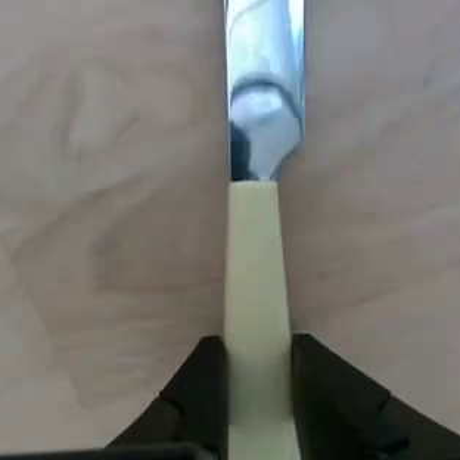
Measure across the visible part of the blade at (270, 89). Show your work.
Actual size ~ 1.6 cm
Edges: (227, 89), (304, 89)
Size in the image = 304 - 227 = 77 px
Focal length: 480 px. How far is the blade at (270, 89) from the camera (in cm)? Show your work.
Depth = focal length * actual size / size in the image = 480 * 1.6 / 77 = 10.0 cm
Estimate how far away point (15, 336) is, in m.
0.118
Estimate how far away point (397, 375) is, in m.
0.116
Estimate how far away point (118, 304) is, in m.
0.115
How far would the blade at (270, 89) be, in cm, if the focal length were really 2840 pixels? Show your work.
Depth = focal length * actual size / size in the image = 2840 * 1.6 / 77 = 59.0 cm
